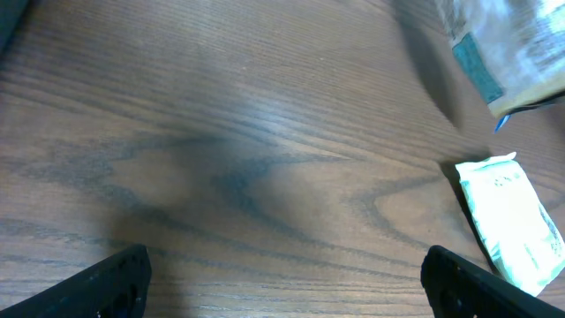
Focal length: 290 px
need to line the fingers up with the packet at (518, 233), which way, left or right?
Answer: Right
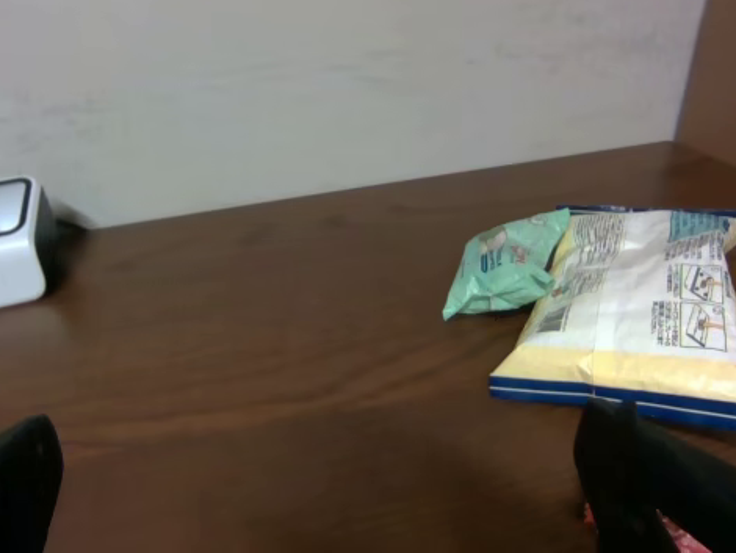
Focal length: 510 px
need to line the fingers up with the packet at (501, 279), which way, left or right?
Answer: Right
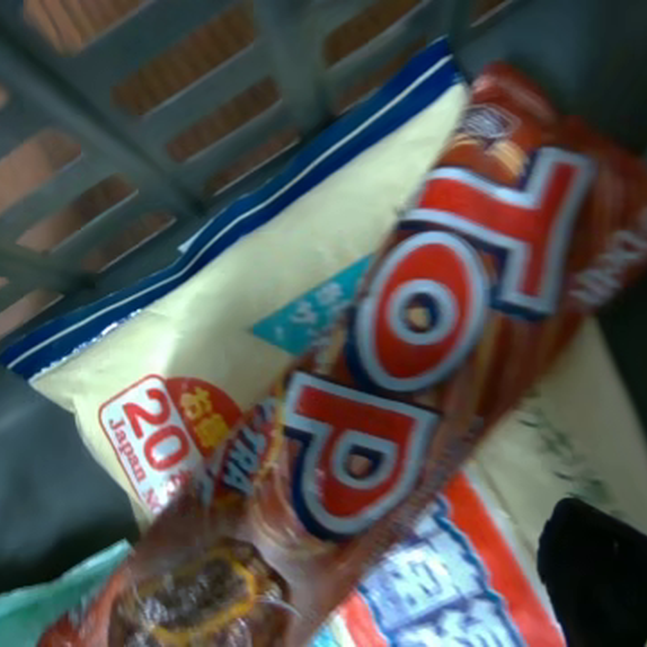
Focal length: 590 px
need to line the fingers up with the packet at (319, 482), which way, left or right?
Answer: Right
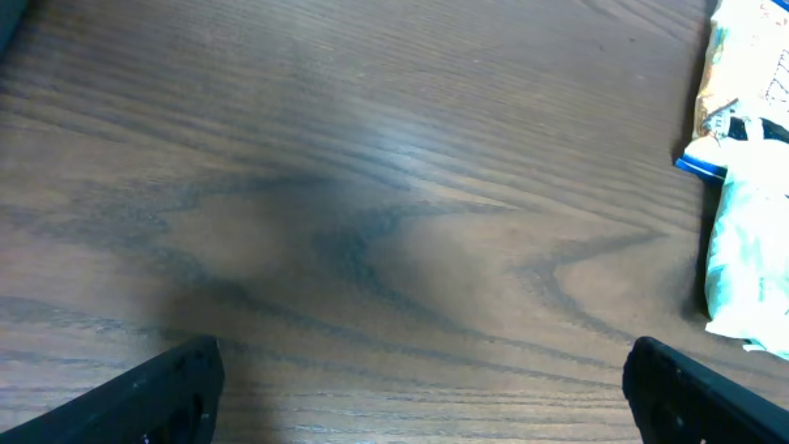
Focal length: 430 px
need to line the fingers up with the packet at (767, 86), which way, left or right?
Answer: Right
